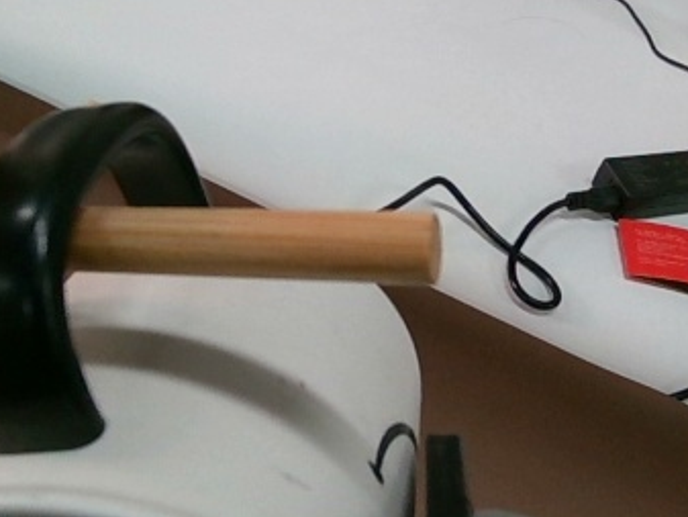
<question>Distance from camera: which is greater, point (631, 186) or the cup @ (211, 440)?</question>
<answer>point (631, 186)</answer>
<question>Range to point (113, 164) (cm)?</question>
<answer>13.3</answer>
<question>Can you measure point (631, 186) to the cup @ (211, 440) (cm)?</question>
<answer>54.6</answer>
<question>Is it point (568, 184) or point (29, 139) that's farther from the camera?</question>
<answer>point (568, 184)</answer>
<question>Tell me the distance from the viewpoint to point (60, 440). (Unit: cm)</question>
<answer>11.5</answer>
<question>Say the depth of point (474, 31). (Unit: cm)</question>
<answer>75.3</answer>
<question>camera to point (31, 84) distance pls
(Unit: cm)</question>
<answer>60.6</answer>
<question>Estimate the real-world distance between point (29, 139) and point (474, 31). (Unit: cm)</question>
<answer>69.1</answer>
